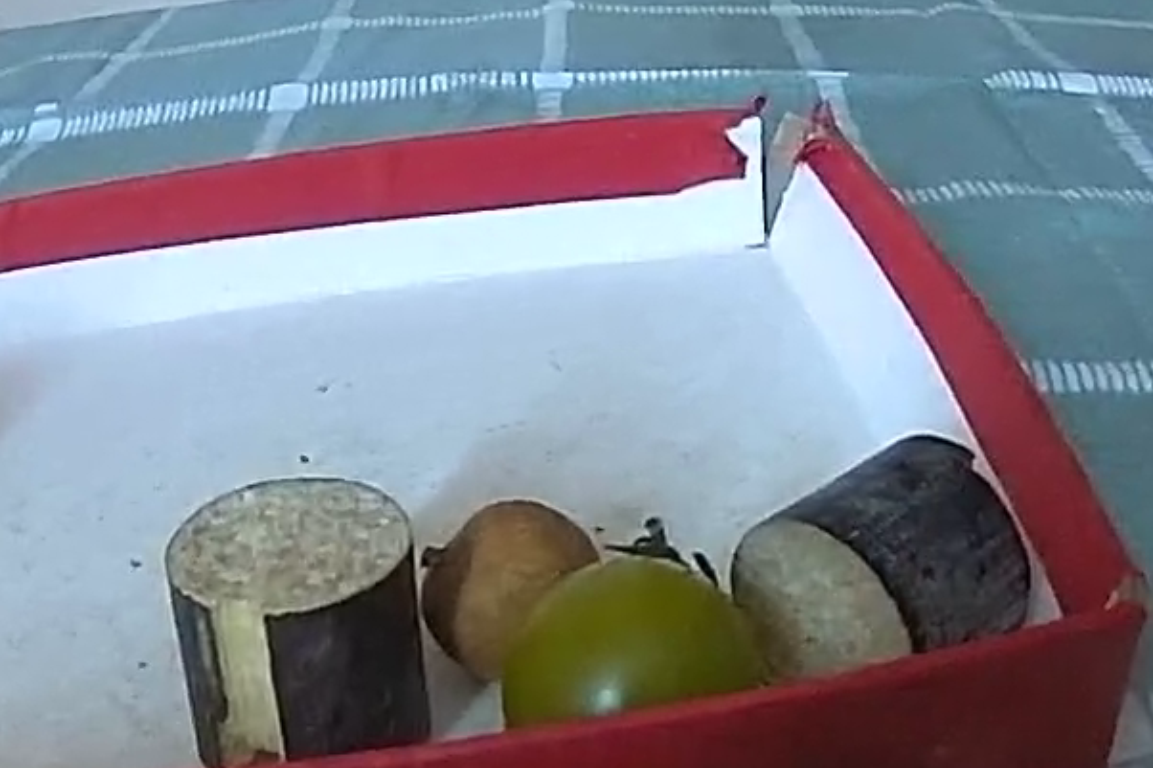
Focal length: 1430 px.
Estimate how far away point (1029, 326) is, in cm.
30.5
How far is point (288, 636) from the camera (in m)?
0.174
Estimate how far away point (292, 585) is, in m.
0.177
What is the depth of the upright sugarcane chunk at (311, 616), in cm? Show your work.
Physical size ≈ 3.2 cm
Edge pixels: (177, 632), (415, 605)
Size in pixels = √((415 − 177)² + (632 − 605)²) = 240 px
Depth = focal length × physical size / size in pixels = 1430 × 3.2 / 240 = 19.1 cm
